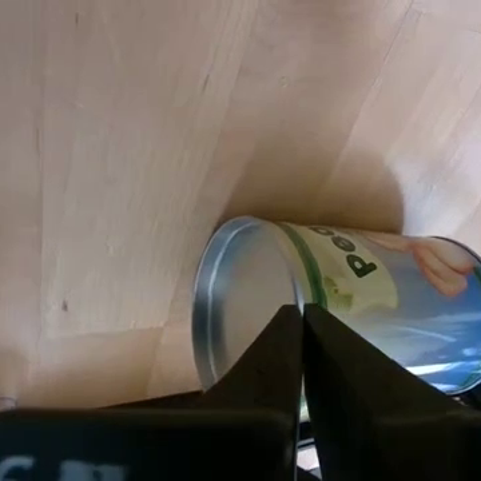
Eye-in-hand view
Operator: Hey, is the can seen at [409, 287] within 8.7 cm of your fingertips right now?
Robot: yes
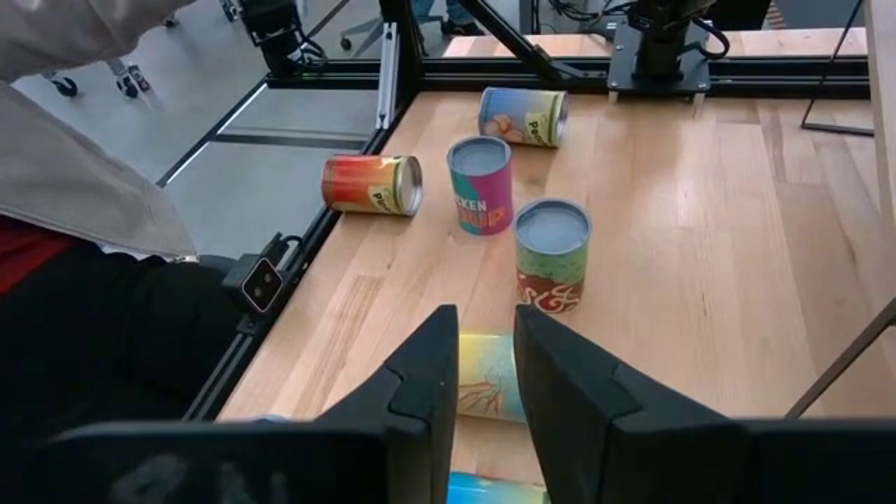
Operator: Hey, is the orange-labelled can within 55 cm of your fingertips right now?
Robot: yes
